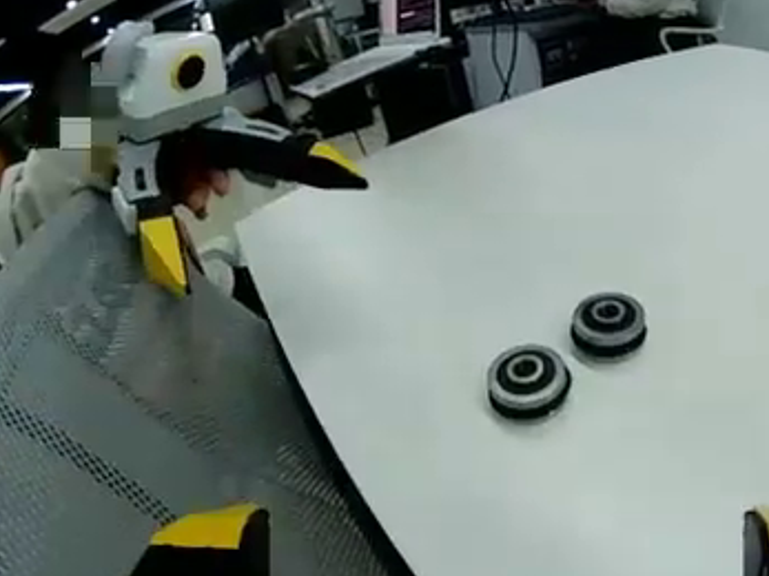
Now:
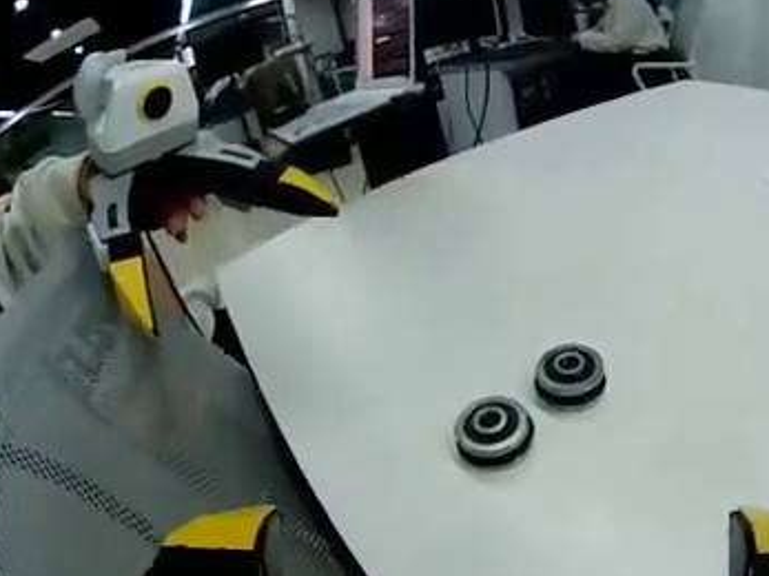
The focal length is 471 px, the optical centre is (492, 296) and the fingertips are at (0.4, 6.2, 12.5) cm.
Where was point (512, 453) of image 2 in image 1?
[547, 405]
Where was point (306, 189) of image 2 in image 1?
[336, 161]
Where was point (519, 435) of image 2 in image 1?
[555, 386]
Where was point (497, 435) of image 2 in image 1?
[532, 385]
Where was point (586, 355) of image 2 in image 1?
[626, 304]
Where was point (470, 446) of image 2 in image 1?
[503, 396]
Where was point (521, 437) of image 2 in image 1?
[557, 389]
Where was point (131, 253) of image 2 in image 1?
[160, 214]
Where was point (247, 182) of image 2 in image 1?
[273, 155]
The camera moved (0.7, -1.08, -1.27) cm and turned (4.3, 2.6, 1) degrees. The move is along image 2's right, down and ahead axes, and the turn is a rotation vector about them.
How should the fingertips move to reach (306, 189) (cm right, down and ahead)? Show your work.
Match in image 1: (336, 161)
Lens distortion: too large to triangulate
Estimated depth ~ 28.7 cm
Right of the camera ~ -12.2 cm
Down from the camera ~ -7.1 cm
Offset = (right, down, depth) - fingertips = (-12.2, -7.1, 28.7) - (0.4, 6.2, 12.5) = (-12.6, -13.3, 16.2) cm
Is that point where the fingertips would close? no
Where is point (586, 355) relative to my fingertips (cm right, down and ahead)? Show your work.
Match in image 1: (626, 304)
Lens distortion: too large to triangulate
Estimated depth ~ 28.2 cm
Right of the camera = (x - centre x) * depth / focal length = (586 - 492) * 28.2 / 471 = 5.6 cm
Down from the camera = (y - centre y) * depth / focal length = (355 - 296) * 28.2 / 471 = 3.5 cm
Offset = (right, down, depth) - fingertips = (5.6, 3.5, 28.2) - (0.4, 6.2, 12.5) = (5.2, -2.7, 15.7) cm
Is that point where the fingertips would close? no
